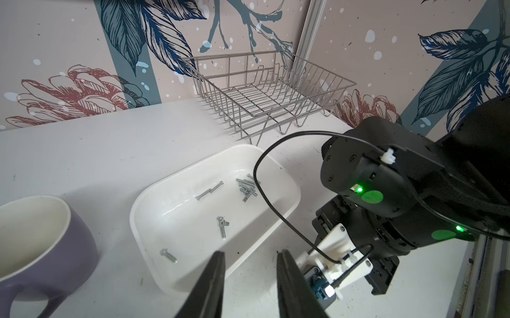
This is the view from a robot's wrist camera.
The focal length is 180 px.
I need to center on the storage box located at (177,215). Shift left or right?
In the photo, the storage box located at (177,215) is found to the left of the gripper.
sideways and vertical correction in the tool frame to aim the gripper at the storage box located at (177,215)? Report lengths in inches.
To center the storage box located at (177,215) on the tool axis, the gripper moves 5.1 inches left and 5.5 inches down.
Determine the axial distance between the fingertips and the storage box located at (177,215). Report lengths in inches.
Ignoring sideways offset, the storage box located at (177,215) is ahead of the fingertips along the gripper's pointing direction by 6.7 inches.
